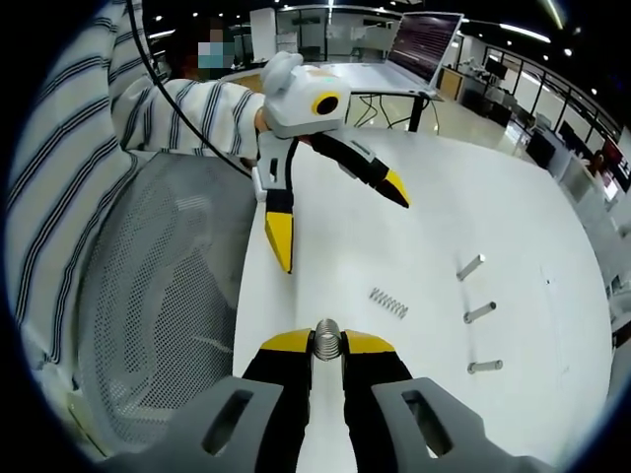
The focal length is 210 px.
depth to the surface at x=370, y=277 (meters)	0.270
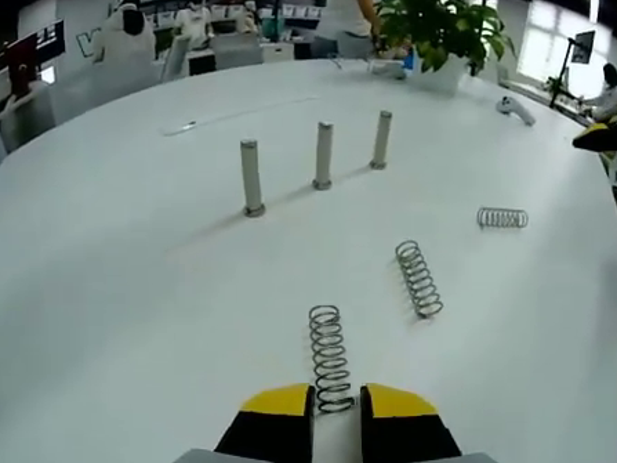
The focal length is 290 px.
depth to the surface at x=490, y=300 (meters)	0.156
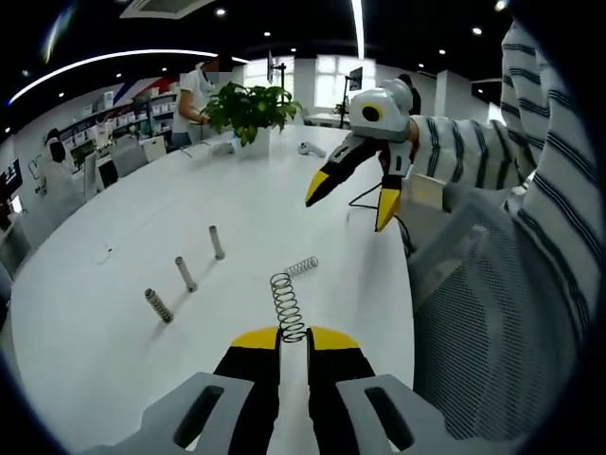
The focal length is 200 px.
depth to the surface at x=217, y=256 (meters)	0.308
